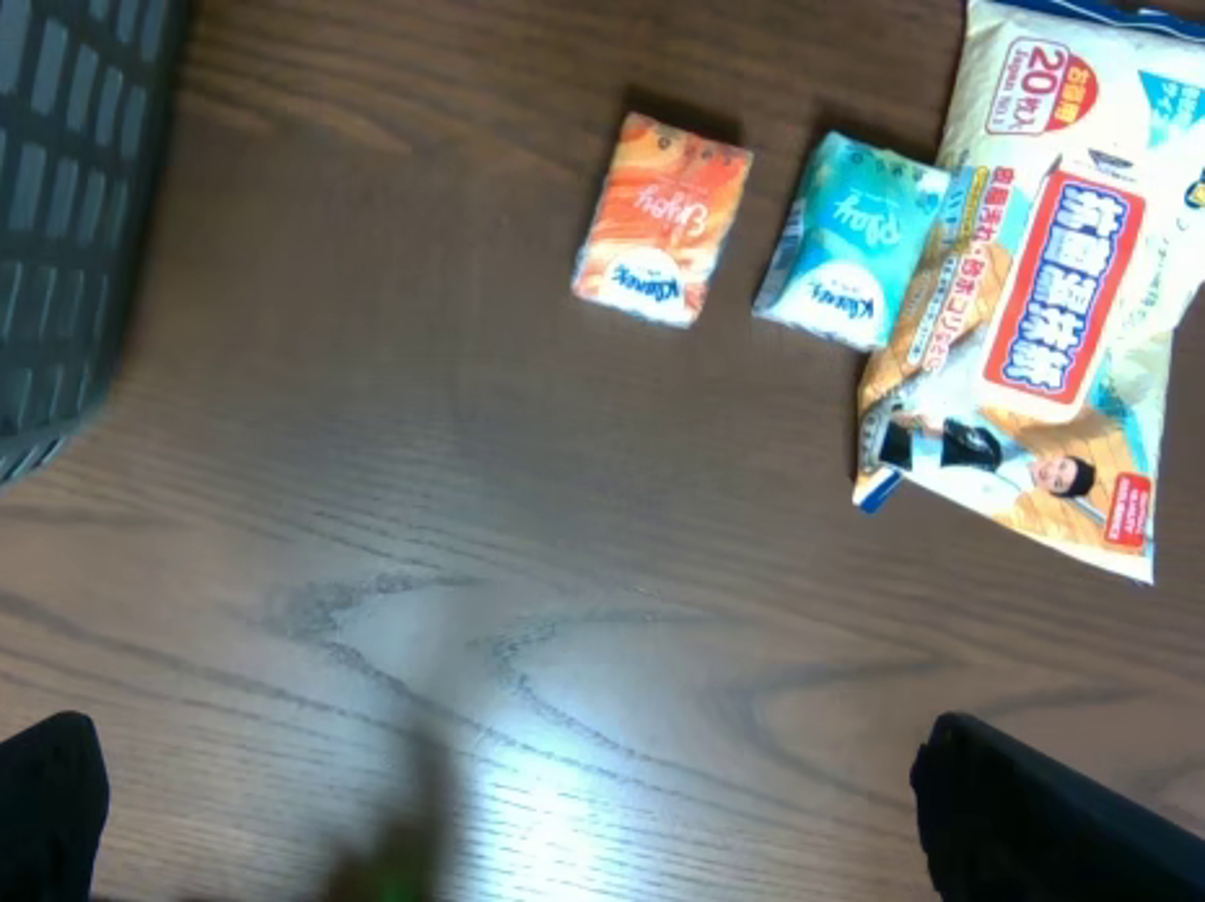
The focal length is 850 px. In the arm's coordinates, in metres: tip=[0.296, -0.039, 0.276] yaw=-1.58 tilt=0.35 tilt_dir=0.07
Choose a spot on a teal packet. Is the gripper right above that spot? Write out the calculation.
Teal packet: at (872, 195)
Spot straight below the gripper: (517, 475)
Gap right in the image ≈ 0.136 m
Gap up in the image ≈ 0.116 m
Image right, in the arm's axes = (cos(yaw), sin(yaw)) = (cos(-1.58), sin(-1.58)) = (-0.009, -1.000)
Image up, in the arm's axes = (-sin(yaw), cos(yaw)) = (1.000, -0.009)
Move = gap right · image right + gap up · image up = 0.136 · (-0.009, -1.000) + 0.116 · (1.000, -0.009) = (0.115, -0.137) m
New position = tip + move = (0.296, -0.039) + (0.115, -0.137) = (0.411, -0.176) m
Distance to move = √(0.115² + (-0.137)²) = 0.179 m
Lined up (within 0.02 m)? 0.179 ≥ 0.02, so no
